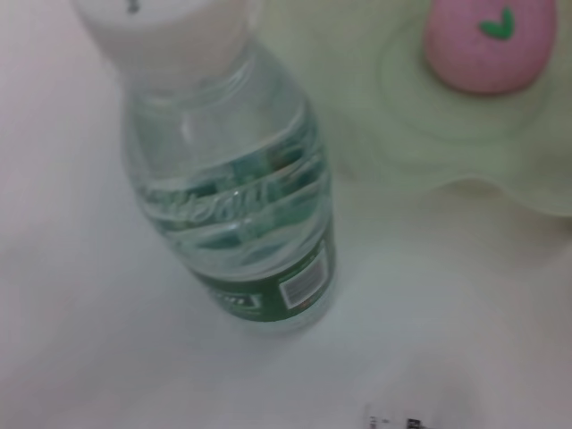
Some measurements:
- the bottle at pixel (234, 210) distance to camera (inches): 6.1
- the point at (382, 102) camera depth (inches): 11.4
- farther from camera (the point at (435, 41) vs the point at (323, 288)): point at (435, 41)
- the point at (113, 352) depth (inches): 9.8
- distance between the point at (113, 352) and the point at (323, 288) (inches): 4.2
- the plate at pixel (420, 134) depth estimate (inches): 11.0
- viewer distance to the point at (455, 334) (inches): 9.4
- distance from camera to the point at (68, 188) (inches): 11.4
